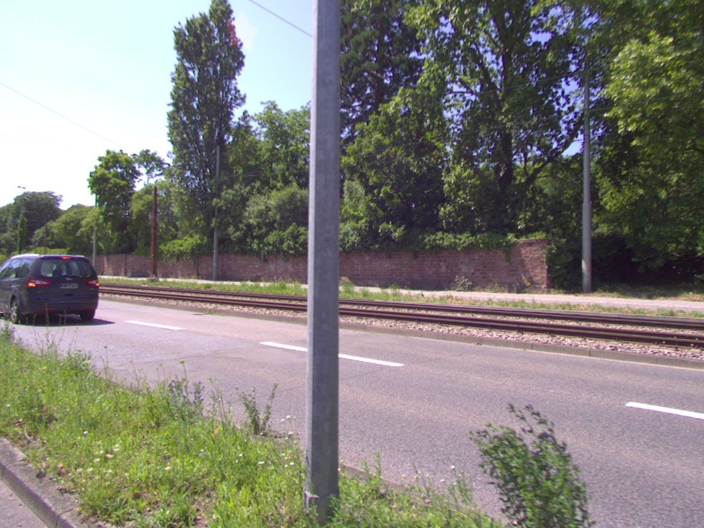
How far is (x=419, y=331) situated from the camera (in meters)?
11.5

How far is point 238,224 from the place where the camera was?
36836mm

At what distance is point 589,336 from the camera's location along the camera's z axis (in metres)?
9.87

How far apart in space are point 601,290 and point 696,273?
12.3 m

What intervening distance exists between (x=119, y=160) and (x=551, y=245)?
45153 mm

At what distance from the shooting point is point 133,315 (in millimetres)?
16984

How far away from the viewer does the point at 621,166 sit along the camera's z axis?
23.9 meters

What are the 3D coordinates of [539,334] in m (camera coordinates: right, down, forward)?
(3.94, 1.44, 10.54)

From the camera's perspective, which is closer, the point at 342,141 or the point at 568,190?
the point at 342,141

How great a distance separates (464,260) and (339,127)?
73.8 feet

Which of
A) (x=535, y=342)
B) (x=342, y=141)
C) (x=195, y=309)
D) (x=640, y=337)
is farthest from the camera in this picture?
(x=195, y=309)

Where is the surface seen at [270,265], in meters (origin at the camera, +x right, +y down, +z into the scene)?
(-5.70, 0.07, 35.03)

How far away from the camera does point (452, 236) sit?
2521 cm

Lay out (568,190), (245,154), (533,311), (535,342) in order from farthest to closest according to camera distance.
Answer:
(245,154), (568,190), (533,311), (535,342)

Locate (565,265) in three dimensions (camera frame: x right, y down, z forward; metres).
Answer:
(9.16, 0.08, 21.43)

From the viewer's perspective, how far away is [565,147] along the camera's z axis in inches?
1004

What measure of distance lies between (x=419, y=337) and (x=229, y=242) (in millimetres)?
29414

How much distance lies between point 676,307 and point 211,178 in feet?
109

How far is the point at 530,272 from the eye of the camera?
22.0 m

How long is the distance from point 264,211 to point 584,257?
21.6 meters

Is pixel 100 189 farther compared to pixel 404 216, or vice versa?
pixel 100 189

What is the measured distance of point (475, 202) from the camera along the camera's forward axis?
77.0ft

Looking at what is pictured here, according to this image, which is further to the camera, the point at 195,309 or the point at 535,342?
the point at 195,309
